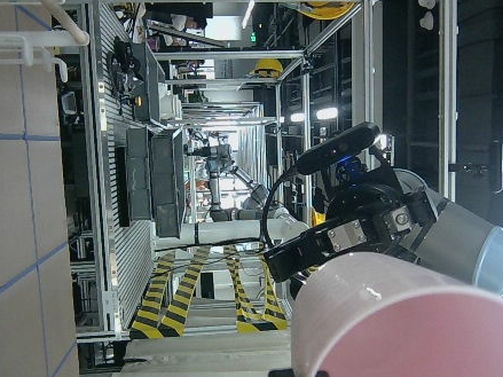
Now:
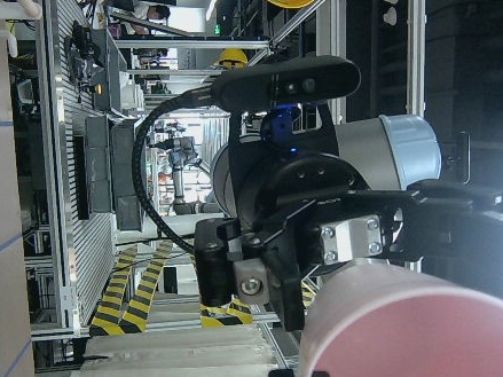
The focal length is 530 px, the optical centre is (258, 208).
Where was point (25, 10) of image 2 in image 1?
[74, 38]
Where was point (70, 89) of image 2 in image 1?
[112, 102]
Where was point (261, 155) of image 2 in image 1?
moved
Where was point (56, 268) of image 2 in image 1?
[99, 273]
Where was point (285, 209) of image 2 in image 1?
moved
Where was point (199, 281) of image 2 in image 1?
moved
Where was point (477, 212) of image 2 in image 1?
moved
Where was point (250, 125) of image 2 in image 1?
moved
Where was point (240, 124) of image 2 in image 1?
moved
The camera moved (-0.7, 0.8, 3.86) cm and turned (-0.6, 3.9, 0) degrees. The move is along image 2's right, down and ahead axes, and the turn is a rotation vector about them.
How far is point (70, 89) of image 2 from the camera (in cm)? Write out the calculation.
Match in image 1: (112, 102)
Lens distortion: small
Corrected for the turn = (112, 102) rotated by (0.6, -3.9, 0) degrees = (72, 94)
Parallax in y = 94 − 89 = 5 px, too small to triangulate
Depth ≈ 183.4 cm
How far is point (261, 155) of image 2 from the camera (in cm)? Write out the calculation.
Match in image 1: it moved, so can't triangulate
Depth ≈ 32.2 cm
